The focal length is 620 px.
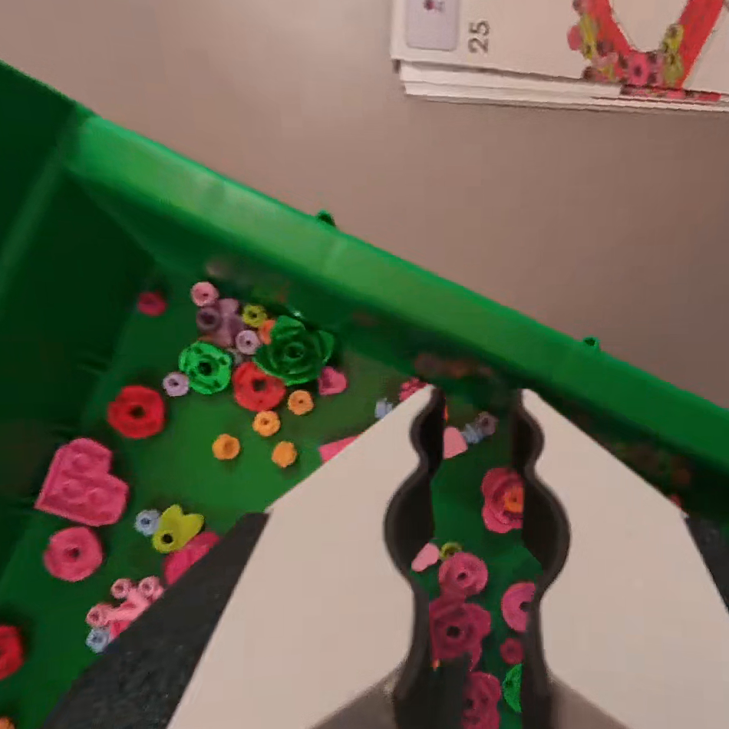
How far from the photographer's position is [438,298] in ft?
0.508

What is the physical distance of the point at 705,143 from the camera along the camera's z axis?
20.8cm

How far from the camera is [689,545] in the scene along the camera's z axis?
0.079 meters

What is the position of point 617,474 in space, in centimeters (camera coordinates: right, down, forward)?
(4.3, 1.9, 9.6)

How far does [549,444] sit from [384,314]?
0.211 ft

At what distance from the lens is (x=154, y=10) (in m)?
0.233

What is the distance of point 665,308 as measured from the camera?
19.9 cm

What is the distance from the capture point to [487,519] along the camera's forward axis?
0.601 feet

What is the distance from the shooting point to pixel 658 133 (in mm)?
210

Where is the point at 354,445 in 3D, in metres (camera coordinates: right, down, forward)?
(-0.001, 0.015, 0.112)

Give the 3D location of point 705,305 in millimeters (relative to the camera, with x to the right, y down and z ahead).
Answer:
(117, -20, 198)

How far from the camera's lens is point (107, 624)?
7.51 inches

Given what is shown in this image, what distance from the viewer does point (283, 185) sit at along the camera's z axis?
21.9 centimetres
